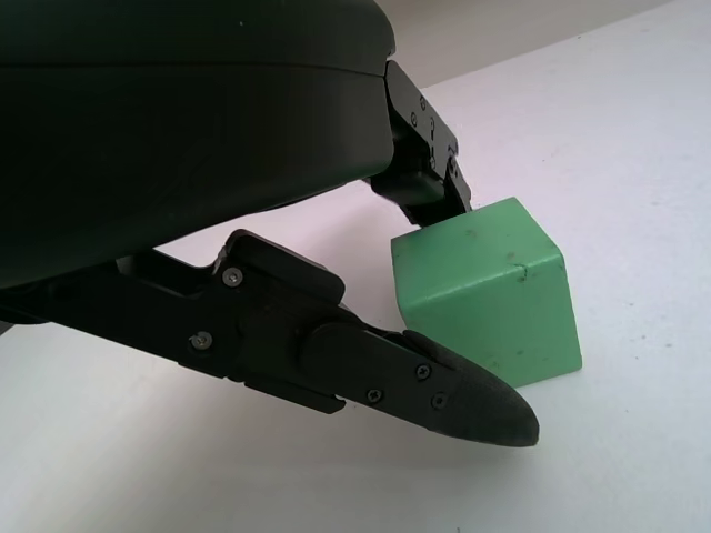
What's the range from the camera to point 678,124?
roughly 22.9 centimeters
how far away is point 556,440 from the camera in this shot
roughly 13.3 centimeters
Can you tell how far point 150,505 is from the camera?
roughly 18.2 centimeters
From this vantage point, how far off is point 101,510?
roughly 19.1 centimeters
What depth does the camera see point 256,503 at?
roughly 16.1 centimeters
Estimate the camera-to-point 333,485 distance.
roughly 15.4 centimeters
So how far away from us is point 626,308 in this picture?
roughly 16.0 centimeters
